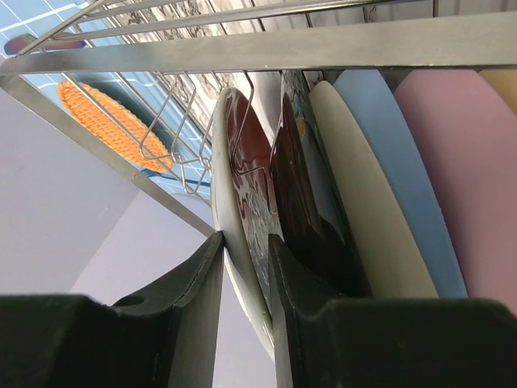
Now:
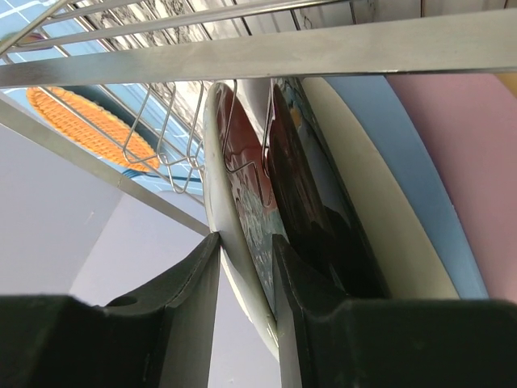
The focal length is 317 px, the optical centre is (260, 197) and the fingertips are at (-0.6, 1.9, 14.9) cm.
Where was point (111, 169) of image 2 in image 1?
[128, 164]
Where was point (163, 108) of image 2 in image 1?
[181, 112]
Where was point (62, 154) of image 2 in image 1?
[82, 144]
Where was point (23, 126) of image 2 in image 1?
[49, 114]
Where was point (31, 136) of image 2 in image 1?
[56, 124]
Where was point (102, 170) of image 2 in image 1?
[119, 164]
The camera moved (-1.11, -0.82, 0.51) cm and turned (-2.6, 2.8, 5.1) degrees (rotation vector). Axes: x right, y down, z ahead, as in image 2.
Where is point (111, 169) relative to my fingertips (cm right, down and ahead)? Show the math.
In image 1: (128, 164)
Lens distortion: small
Without the rotation = (128, 164) rotated by (2.6, -2.8, -5.1) degrees = (106, 161)
Shift in y = 161 - 169 = -8 px, too small to triangulate
Depth: about 26.5 cm
Right of the camera = (x - centre x) * depth / focal length = (111 - 260) * 26.5 / 317 = -12.5 cm
Down from the camera = (y - centre y) * depth / focal length = (169 - 197) * 26.5 / 317 = -2.3 cm
From the fingertips = (right, down, depth) - fingertips = (-12.5, -2.3, 26.5) - (-0.6, 1.9, 14.9) = (-11.9, -4.2, 11.6) cm
Between the fingers? no
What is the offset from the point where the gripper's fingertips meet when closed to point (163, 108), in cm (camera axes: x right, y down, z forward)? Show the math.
In image 1: (181, 112)
Lens distortion: small
Without the rotation = (181, 112) rotated by (2.6, -2.8, -5.1) degrees = (155, 103)
Shift in x = 155 - 163 = -8 px, too small to triangulate
Depth: about 33.6 cm
Right of the camera = (x - centre x) * depth / focal length = (163 - 260) * 33.6 / 317 = -10.3 cm
Down from the camera = (y - centre y) * depth / focal length = (108 - 197) * 33.6 / 317 = -9.4 cm
From the fingertips = (right, down, depth) - fingertips = (-10.3, -9.4, 33.6) - (-0.6, 1.9, 14.9) = (-9.7, -11.3, 18.7) cm
Between the fingers? no
